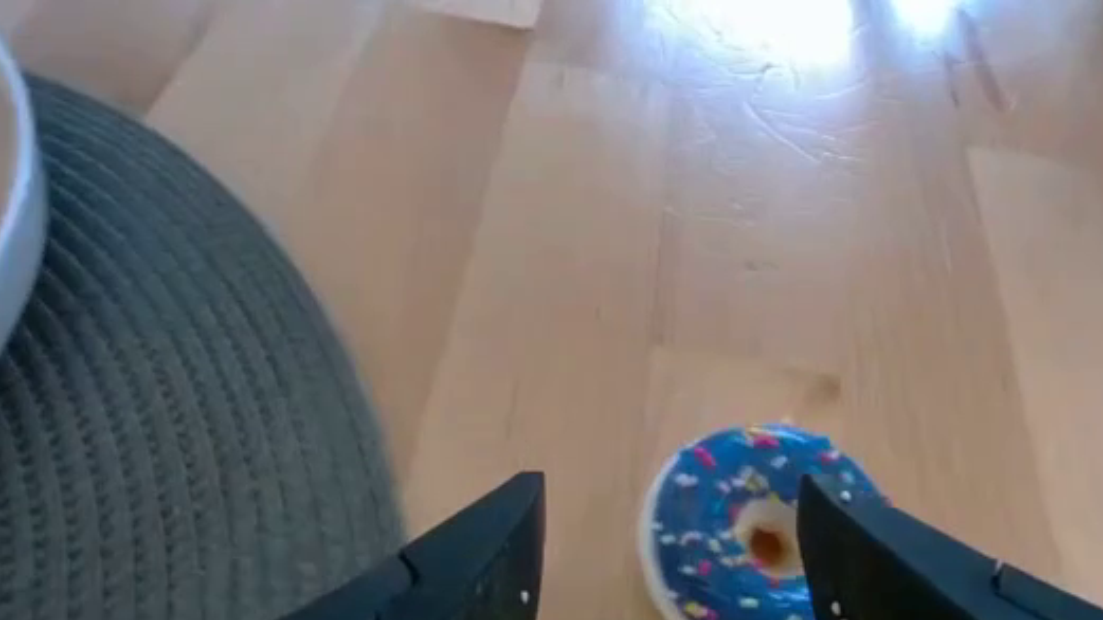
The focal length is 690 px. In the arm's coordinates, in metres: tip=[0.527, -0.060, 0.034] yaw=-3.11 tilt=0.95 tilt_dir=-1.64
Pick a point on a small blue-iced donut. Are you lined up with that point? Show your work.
Small blue-iced donut: pixel (752, 555)
Going straight down, the gripper lands at: (644, 544)
Gap right in the image: about 0.019 m
Gap up in the image: about -0.001 m
Image right, in the arm's axes = (cos(yaw), sin(yaw)) = (cos(-3.11), sin(-3.11)) = (-1.000, -0.032)
Image up, in the arm's axes = (-sin(yaw), cos(yaw)) = (0.032, -1.000)
Move = gap right * image right + gap up * image up = 0.019 * (-1.000, -0.032) + (-0.001) * (0.032, -1.000) = (-0.019, 0.000) m
Goal = tip + move = (0.527, -0.060) + (-0.019, 0.000) = (0.508, -0.060) m
Distance to move = sqrt((-0.019)^2 + 0.000^2) = 0.019 m
Lined up (within 0.02 m)? 0.019 < 0.02, so yes
